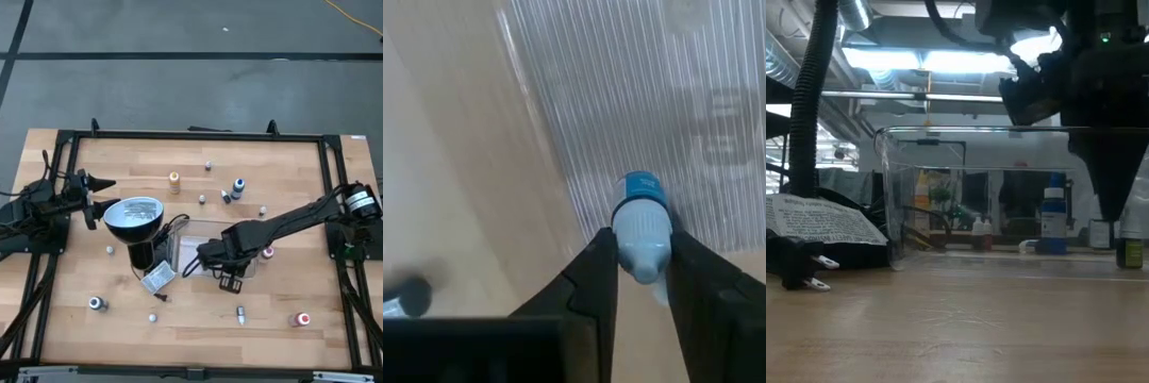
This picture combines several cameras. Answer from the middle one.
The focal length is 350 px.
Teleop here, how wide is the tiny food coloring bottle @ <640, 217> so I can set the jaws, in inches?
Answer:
0.7in
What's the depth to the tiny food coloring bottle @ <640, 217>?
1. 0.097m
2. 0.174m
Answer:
1.
